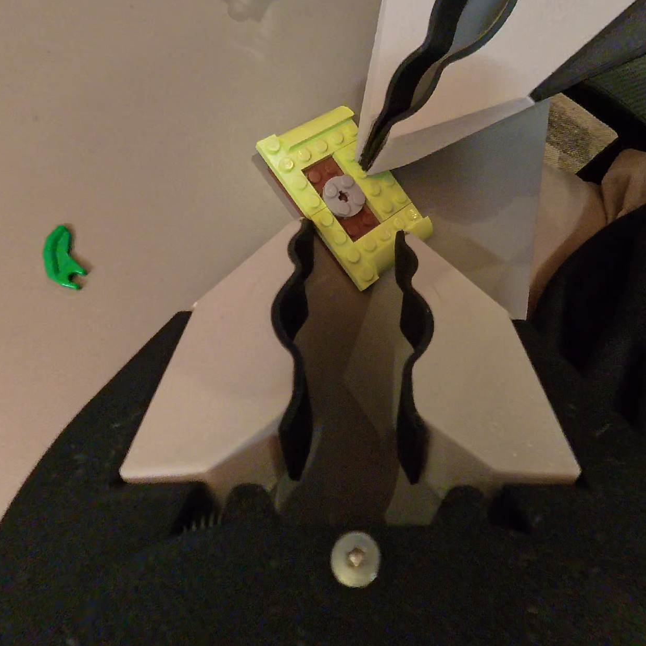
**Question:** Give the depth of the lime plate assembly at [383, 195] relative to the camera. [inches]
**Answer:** 6.1 inches

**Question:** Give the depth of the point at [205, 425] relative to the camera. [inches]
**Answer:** 2.9 inches

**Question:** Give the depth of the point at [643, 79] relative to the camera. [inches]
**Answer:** 10.2 inches

